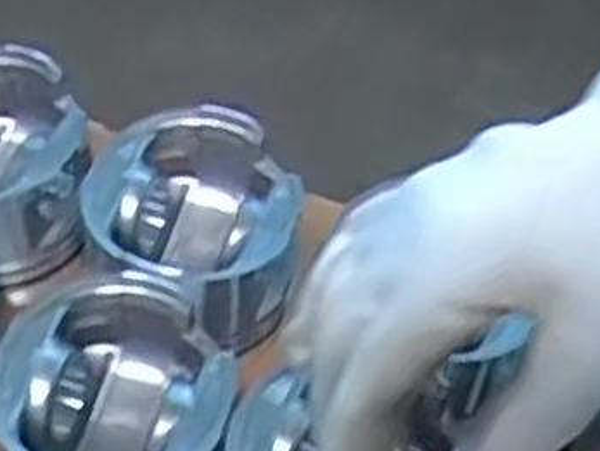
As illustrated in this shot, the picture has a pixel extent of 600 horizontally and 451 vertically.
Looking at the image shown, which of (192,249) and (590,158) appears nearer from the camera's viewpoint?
(590,158)

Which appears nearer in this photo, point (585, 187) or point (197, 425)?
point (585, 187)

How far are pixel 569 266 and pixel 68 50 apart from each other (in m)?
2.599

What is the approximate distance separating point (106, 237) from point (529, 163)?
30.0cm

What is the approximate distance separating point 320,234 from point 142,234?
0.133 metres

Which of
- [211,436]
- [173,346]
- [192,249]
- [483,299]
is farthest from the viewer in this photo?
[192,249]

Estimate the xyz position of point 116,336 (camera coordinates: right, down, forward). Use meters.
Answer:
(-0.091, 0.055, 0.615)

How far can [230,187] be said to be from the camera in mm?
692

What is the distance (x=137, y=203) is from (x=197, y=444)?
0.151m

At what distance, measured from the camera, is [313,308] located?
1.332ft

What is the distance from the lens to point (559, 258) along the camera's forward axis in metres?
0.344

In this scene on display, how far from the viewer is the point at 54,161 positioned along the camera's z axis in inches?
25.29

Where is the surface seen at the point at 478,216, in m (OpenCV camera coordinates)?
(0.049, -0.003, 0.352)

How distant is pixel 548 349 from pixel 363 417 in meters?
0.054

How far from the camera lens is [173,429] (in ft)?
1.813

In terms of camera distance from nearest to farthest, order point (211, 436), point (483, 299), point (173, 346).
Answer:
1. point (483, 299)
2. point (211, 436)
3. point (173, 346)

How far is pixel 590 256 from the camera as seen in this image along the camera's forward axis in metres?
0.345

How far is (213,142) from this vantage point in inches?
26.67

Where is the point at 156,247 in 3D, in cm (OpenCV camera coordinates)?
(-7.7, 1.2, 67.0)

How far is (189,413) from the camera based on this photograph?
55.6 centimetres

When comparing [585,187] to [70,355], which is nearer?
[585,187]

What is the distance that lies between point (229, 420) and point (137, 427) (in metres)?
0.071

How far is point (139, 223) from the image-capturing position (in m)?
0.655
